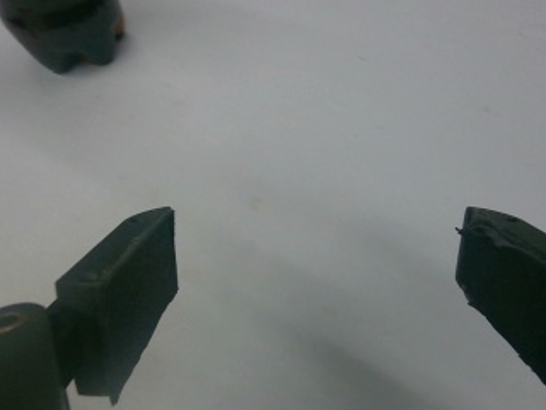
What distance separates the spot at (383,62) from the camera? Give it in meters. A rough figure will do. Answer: 0.22
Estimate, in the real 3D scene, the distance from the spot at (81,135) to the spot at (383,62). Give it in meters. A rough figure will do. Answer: 0.18
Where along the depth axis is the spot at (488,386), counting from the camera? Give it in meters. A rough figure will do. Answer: 0.13
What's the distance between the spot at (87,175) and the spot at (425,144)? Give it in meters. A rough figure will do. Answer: 0.17
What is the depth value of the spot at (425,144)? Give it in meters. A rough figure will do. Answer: 0.19
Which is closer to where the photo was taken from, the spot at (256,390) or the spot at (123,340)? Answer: spot at (123,340)
